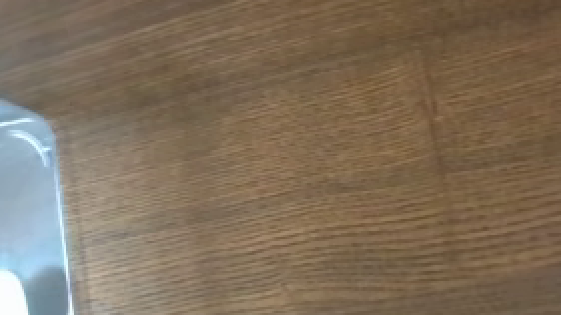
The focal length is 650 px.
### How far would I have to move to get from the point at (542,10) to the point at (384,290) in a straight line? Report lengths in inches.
Approx. 5.3 inches.

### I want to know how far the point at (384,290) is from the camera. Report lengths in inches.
Approx. 11.0 inches.

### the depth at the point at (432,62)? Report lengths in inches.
Approx. 11.3 inches.

